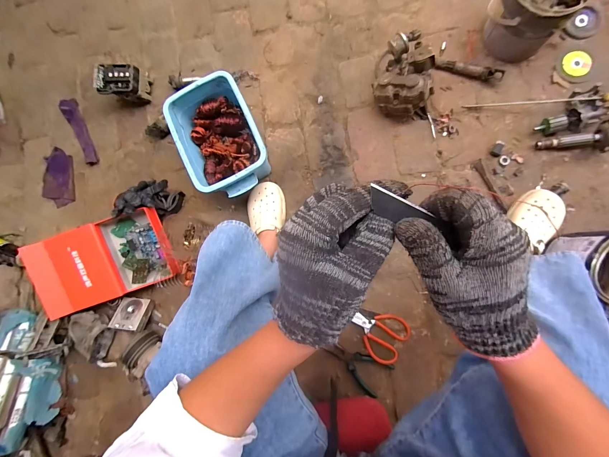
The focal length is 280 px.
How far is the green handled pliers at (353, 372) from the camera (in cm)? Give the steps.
Edges: (336, 345), (391, 369)
Real size across the line of sight ≈ 16.0 cm
Apparent size = √((391 − 336)² + (369 − 345)²) = 60 px
Depth = focal length × real size / apparent size = 280 × 16.0 / 60 = 74.7 cm
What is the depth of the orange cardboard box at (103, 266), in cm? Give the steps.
Edges: (32, 285), (167, 236)
Real size across the line of sight ≈ 39.7 cm
Apparent size = √((167 − 32)² + (285 − 236)²) = 144 px
Depth = focal length × real size / apparent size = 280 × 39.7 / 144 = 77.2 cm
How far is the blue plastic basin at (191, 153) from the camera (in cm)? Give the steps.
Edges: (192, 82), (242, 194)
Real size across the line of sight ≈ 32.6 cm
Apparent size = √((242 − 192)² + (194 − 82)²) = 123 px
Depth = focal length × real size / apparent size = 280 × 32.6 / 123 = 74.2 cm
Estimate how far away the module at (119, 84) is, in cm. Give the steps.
Edges: (93, 73), (152, 88)
Real size across the line of sight ≈ 17.9 cm
Apparent size = √((152 − 93)² + (88 − 73)²) = 61 px
Depth = focal length × real size / apparent size = 280 × 17.9 / 61 = 82.2 cm
